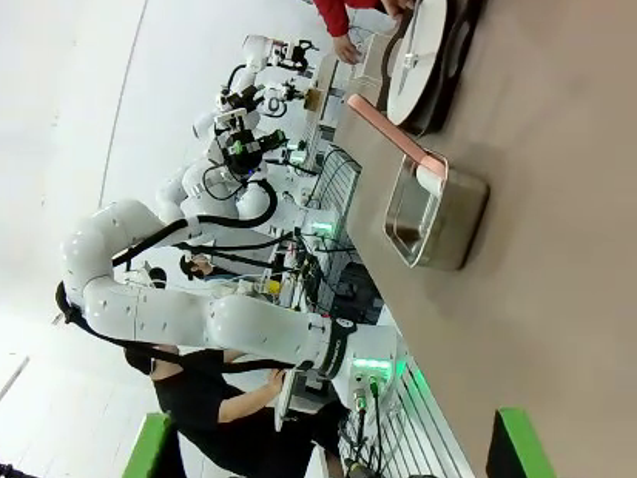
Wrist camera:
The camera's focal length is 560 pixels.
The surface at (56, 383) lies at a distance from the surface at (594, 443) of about 4.058 m.
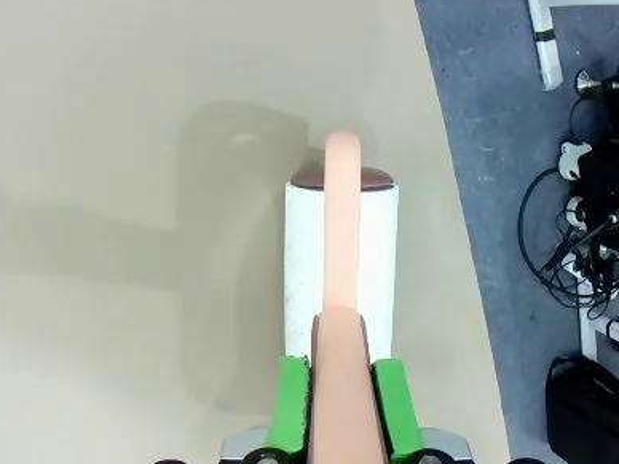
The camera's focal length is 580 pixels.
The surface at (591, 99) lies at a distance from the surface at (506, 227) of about 0.443 m.
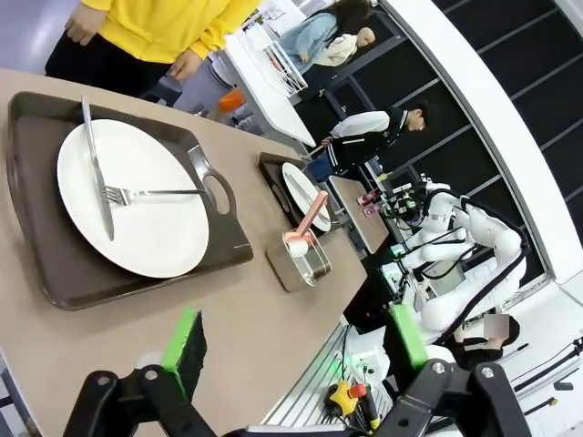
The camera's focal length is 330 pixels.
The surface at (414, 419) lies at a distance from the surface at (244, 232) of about 0.590 m.
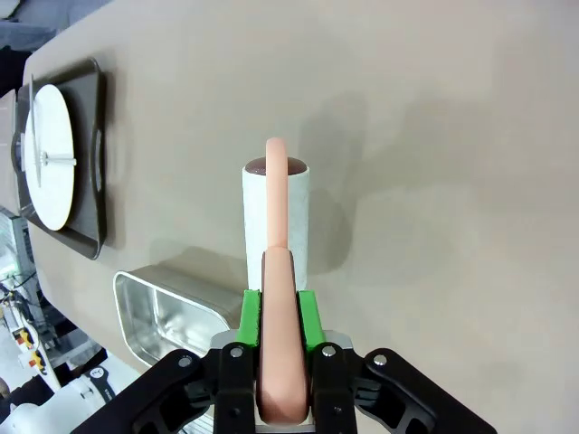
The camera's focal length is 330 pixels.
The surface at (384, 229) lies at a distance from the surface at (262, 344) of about 0.169 m.
